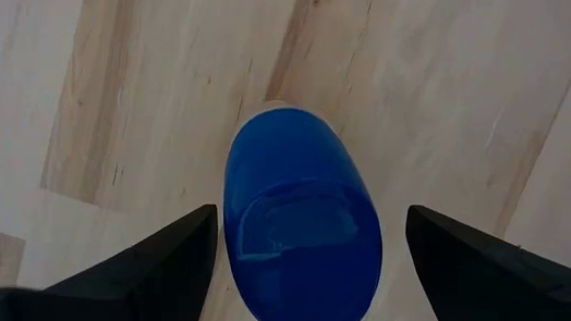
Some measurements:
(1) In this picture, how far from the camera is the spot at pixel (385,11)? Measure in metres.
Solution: The spot at pixel (385,11) sits about 0.164 metres away.
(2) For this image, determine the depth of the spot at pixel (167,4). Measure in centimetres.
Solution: Maybe 16.3 centimetres.
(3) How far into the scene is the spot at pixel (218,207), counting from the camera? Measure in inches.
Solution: Approximately 7.0 inches.
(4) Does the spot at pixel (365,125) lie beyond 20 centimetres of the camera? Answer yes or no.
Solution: No
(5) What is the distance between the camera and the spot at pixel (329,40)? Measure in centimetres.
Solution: I'd say 16.6 centimetres.
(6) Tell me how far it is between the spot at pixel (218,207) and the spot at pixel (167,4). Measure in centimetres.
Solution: approx 9.9 centimetres
